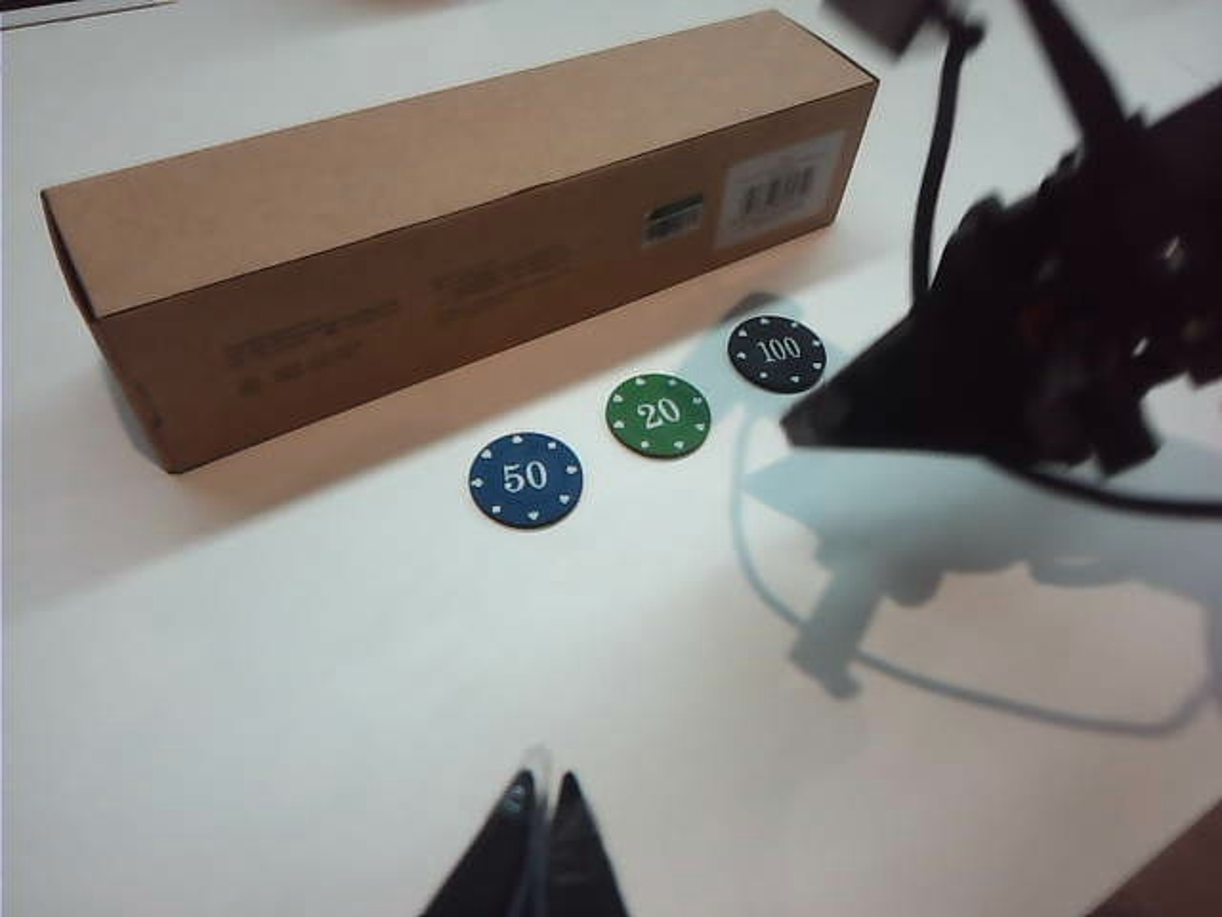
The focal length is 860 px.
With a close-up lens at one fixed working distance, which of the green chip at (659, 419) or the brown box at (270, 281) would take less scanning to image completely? the green chip
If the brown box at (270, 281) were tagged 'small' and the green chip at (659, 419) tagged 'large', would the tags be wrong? yes
